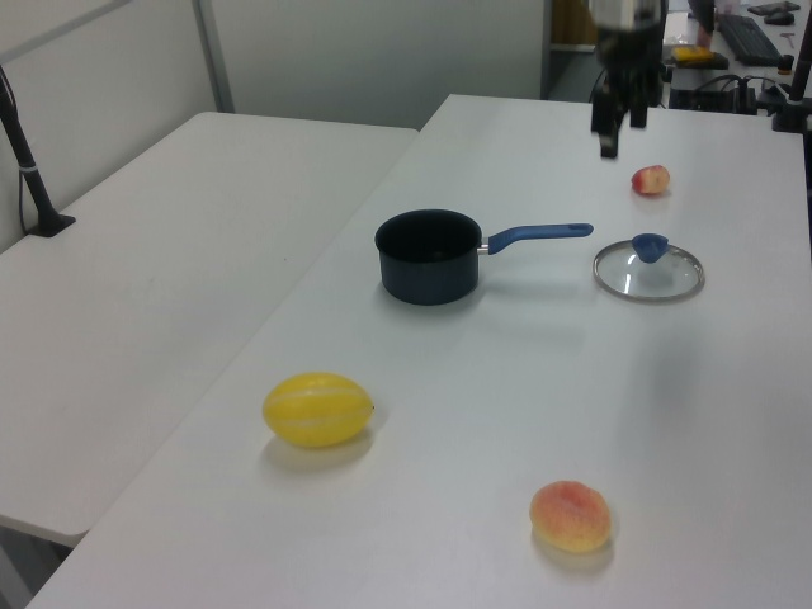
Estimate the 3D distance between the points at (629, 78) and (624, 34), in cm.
6.3
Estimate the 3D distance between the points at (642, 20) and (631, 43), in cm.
3.0
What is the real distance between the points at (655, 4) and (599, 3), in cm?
6.2
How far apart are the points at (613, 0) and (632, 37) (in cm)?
5.0
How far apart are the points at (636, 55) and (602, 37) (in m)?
0.047
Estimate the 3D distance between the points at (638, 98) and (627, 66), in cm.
11.2
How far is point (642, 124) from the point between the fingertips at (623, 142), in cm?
4.5
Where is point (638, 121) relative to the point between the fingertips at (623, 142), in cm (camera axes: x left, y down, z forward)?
-2.6, -3.3, 1.8
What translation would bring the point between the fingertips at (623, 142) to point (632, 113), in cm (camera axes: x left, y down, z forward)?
-1.7, -4.3, 1.7
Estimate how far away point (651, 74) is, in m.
1.010
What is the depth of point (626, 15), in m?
0.880
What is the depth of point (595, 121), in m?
0.947
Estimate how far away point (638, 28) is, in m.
0.916
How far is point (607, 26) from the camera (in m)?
0.927
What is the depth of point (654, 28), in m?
0.903
